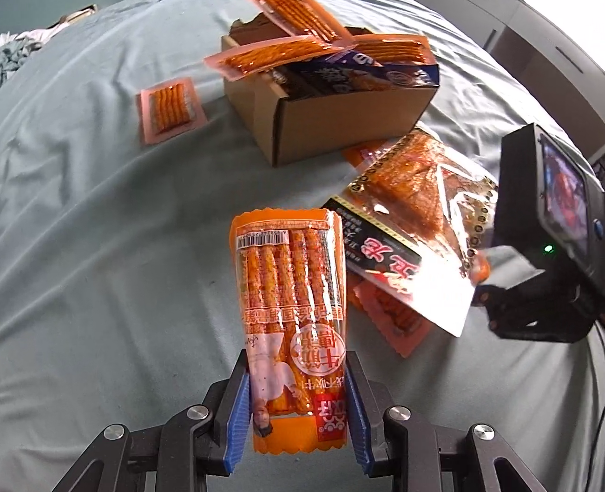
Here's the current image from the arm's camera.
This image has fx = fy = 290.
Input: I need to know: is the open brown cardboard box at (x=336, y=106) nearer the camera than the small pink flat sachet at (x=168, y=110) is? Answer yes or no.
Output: yes
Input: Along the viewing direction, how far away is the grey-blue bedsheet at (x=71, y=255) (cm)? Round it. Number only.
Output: 19
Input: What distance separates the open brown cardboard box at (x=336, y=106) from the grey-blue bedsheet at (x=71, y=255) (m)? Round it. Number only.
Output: 0.25
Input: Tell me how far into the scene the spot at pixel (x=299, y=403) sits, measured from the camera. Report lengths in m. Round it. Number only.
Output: 0.09
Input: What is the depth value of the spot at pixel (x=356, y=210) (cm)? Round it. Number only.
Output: 23
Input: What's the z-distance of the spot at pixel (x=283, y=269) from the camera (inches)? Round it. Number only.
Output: 4
